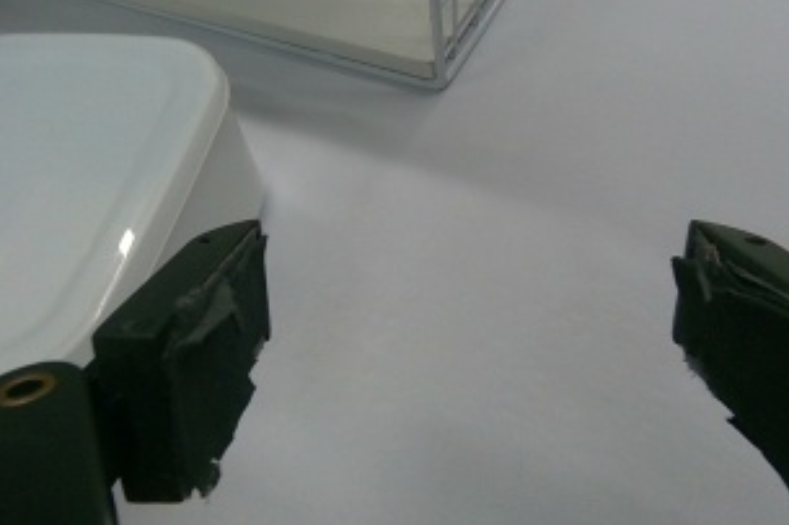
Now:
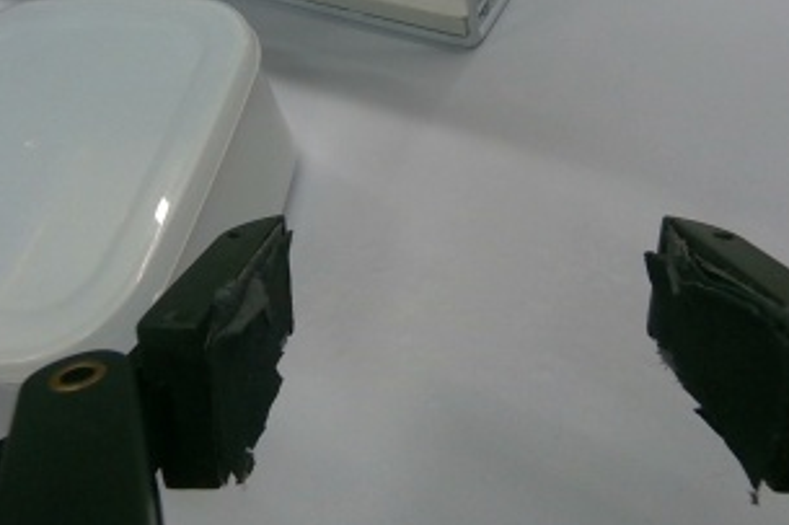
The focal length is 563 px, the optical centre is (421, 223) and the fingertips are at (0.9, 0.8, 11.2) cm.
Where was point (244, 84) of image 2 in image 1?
[213, 119]
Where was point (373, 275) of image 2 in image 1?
[339, 312]
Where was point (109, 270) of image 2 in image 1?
[69, 303]
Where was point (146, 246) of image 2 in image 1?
[108, 280]
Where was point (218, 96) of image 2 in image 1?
[185, 133]
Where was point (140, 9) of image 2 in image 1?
[110, 46]
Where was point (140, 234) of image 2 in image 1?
[103, 267]
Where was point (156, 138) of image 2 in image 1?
[122, 171]
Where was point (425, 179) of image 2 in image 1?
[391, 218]
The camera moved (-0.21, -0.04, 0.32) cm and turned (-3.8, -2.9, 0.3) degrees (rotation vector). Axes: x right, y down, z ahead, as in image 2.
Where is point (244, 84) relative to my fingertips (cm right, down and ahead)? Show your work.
In image 1: (213, 119)
Lens distortion: small
With the camera's turn undone = (213, 119) rotated by (3.8, 2.9, -0.3) degrees = (241, 83)
Disparity in x = 241 − 244 = -3 px, too small to triangulate
Depth ≈ 17.1 cm
Right of the camera = (x − centre x) × depth / focal length = (244 − 421) × 17.1 / 563 = -5.4 cm
Down from the camera = (y − centre y) × depth / focal length = (84 − 223) × 17.1 / 563 = -4.2 cm
From the fingertips = (right, down, depth) − fingertips = (-5.4, -4.2, 17.1) − (0.9, 0.8, 11.2) = (-6.3, -5.0, 5.9) cm
Would closing now pinch that exact spot? no
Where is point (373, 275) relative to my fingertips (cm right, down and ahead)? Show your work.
In image 1: (339, 312)
Lens distortion: small
With the camera's turn undone = (339, 312) rotated by (3.8, 2.9, -0.3) degrees = (369, 274)
Disparity in x = 369 − 373 = -4 px, too small to triangulate
Depth ≈ 19.2 cm
Right of the camera = (x − centre x) × depth / focal length = (373 − 421) × 19.2 / 563 = -1.6 cm
Down from the camera = (y − centre y) × depth / focal length = (275 − 223) × 19.2 / 563 = 1.8 cm
From the fingertips = (right, down, depth) − fingertips = (-1.6, 1.8, 19.2) − (0.9, 0.8, 11.2) = (-2.5, 1.0, 8.0) cm
Would closing now pinch that exact spot? no
